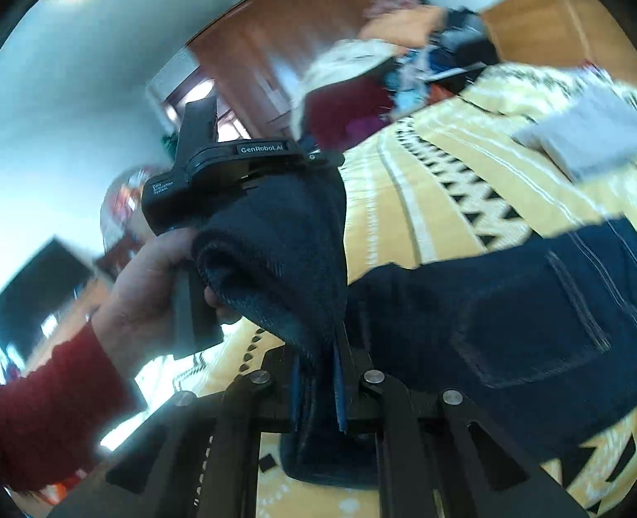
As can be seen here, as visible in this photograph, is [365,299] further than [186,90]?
No

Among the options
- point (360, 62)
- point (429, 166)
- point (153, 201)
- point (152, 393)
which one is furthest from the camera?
point (360, 62)

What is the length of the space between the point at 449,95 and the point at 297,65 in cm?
123.9

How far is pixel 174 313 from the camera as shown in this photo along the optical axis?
13.3 cm

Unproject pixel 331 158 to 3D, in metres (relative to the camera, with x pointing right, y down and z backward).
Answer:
(0.010, -0.078, -0.189)

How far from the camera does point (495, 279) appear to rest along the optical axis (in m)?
0.195

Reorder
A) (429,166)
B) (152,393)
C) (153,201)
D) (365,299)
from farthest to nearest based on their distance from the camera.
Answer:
(429,166) > (152,393) > (365,299) > (153,201)

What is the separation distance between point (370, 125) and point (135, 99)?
2.551 meters

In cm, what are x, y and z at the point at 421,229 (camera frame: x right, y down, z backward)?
(16.4, -4.8, -38.5)

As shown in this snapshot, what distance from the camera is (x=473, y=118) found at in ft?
2.222

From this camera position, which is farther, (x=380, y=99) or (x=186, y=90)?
(x=186, y=90)

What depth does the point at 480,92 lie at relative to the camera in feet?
2.685

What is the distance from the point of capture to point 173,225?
0.454 feet

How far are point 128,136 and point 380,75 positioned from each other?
2296 mm

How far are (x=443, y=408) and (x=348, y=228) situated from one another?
48.0 centimetres

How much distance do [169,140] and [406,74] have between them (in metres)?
2.425

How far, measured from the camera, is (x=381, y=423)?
0.195 ft

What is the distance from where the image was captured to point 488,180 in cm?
38.0

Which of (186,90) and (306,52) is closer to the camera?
(306,52)

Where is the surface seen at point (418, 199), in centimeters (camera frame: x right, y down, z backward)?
(19.5, -11.6, -46.8)

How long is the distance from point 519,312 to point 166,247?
251mm

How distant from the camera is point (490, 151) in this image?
456 mm

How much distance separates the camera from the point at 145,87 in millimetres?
2006
